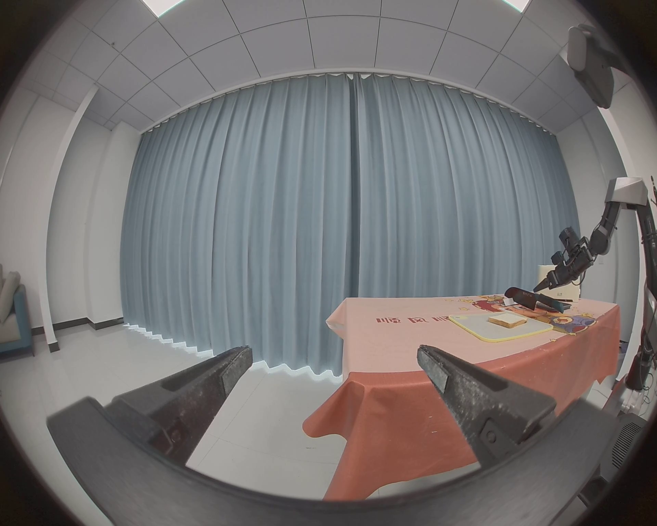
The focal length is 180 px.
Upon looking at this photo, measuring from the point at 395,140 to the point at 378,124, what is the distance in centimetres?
21.4

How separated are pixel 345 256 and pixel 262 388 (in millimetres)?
1156

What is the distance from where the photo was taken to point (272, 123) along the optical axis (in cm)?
135.4

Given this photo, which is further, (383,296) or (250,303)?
(250,303)

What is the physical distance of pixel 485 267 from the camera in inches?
47.40

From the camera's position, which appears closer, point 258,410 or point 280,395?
point 258,410

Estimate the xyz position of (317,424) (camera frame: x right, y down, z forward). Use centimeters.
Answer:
(-1.6, 24.4, 20.8)

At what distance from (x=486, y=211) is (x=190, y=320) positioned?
287.8 cm

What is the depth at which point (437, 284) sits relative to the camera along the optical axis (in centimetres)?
122.0

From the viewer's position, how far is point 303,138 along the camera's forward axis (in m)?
1.304

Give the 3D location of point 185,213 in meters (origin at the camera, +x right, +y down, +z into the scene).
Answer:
(-1.381, -0.467, 1.408)

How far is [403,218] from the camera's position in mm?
1288

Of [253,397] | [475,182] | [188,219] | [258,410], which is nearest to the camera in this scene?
[258,410]

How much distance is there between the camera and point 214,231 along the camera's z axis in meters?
1.380

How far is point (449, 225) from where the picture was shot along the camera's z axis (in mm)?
1222

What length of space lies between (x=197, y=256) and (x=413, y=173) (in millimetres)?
1961

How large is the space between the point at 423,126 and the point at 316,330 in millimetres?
1959

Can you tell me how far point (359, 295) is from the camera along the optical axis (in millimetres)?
1234

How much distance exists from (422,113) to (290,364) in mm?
2541

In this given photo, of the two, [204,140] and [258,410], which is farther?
[204,140]

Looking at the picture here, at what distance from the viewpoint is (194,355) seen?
134.3 cm

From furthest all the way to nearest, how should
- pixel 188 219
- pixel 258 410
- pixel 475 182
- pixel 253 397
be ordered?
pixel 188 219 → pixel 475 182 → pixel 253 397 → pixel 258 410

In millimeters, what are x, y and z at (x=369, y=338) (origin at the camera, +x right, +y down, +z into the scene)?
(86, 158, 346)
